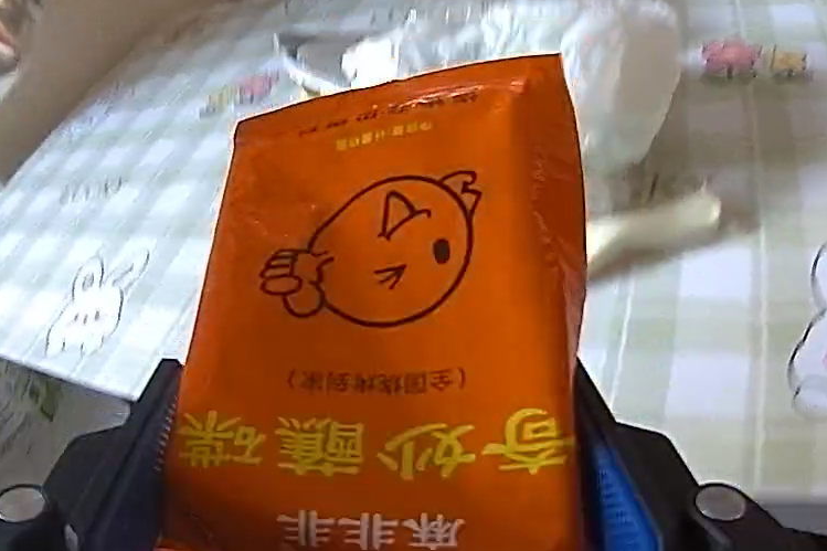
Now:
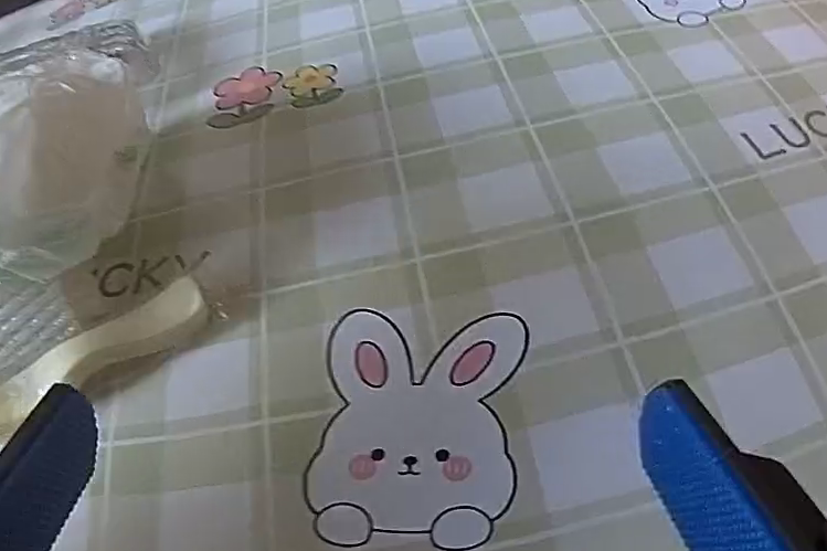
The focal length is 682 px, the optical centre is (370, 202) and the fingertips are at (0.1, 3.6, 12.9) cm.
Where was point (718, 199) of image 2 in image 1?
out of view
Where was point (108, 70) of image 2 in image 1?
[663, 12]
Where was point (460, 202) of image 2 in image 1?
out of view
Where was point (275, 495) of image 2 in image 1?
[767, 369]
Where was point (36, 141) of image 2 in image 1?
[625, 55]
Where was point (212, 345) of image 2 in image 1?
[718, 249]
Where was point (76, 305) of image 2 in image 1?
[612, 195]
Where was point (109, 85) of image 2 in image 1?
[667, 25]
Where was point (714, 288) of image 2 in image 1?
out of view
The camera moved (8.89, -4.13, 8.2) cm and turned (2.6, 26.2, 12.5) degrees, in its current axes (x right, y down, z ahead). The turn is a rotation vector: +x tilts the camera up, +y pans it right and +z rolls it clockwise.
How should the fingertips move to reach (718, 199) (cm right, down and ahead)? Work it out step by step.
Match in image 1: out of view, so can't triangulate
Depth ≈ 26.5 cm
Right of the camera ≈ 14.9 cm
Down from the camera ≈ -0.1 cm
From the fingertips = (right, down, depth) − fingertips = (14.9, -0.1, 26.5) − (0.1, 3.6, 12.9) = (14.8, -3.7, 13.6) cm
Between the fingers? no
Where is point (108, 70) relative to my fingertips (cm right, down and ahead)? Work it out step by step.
Match in image 1: (663, 12)
Lens distortion: too large to triangulate
Depth ≈ 28.2 cm
Right of the camera ≈ -11.6 cm
Down from the camera ≈ -5.8 cm
From the fingertips = (right, down, depth) − fingertips = (-11.6, -5.8, 28.2) − (0.1, 3.6, 12.9) = (-11.7, -9.4, 15.3) cm
Between the fingers? no
